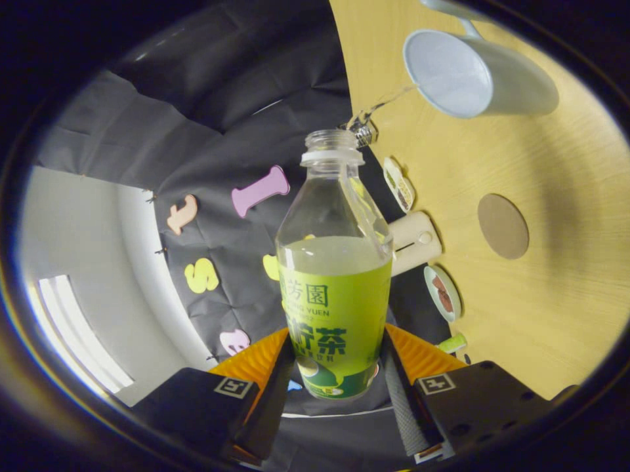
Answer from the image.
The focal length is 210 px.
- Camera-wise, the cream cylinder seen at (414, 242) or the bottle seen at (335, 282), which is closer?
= bottle
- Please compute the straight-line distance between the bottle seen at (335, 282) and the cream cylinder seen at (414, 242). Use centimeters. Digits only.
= 41
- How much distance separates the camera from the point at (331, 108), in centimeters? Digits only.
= 79
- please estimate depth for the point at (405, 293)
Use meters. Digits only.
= 0.70
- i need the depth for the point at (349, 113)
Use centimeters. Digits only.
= 77
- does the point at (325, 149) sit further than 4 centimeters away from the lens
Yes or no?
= yes
